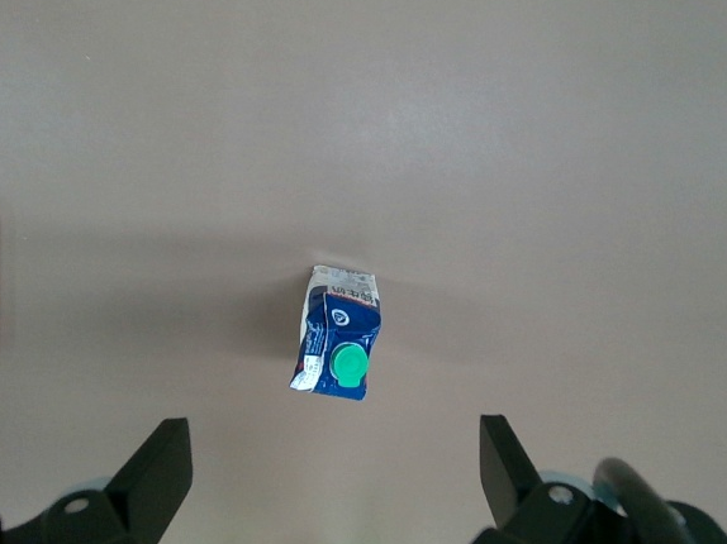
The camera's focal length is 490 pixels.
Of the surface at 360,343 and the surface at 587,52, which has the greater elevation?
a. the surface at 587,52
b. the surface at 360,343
b.
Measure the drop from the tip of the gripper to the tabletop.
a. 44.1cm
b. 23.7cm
a.
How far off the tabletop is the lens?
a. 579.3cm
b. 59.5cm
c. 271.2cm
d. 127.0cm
b.
